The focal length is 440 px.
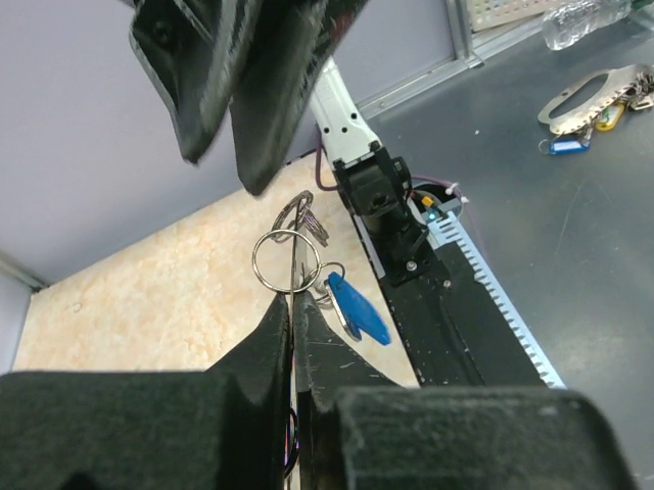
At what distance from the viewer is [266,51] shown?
0.439 feet

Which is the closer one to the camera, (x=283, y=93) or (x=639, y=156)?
(x=283, y=93)

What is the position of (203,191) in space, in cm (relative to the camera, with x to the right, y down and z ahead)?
(-25.6, -11.1, 89.8)

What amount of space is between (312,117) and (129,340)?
1.704 feet

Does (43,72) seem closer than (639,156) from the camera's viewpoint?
No

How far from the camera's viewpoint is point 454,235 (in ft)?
1.98

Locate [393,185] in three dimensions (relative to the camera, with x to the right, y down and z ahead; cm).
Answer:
(7.8, -7.1, 53.0)

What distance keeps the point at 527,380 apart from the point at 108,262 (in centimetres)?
77.3

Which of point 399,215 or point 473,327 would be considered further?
point 399,215

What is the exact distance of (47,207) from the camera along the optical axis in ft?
2.73

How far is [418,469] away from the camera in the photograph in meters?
0.03

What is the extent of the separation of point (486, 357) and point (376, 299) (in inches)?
6.11

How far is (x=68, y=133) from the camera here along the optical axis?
0.74 metres

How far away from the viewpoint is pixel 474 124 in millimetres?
706

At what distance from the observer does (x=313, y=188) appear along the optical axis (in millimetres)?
767

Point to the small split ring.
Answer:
(287, 261)

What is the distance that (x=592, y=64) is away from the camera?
0.69 meters

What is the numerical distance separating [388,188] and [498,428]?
0.50 metres
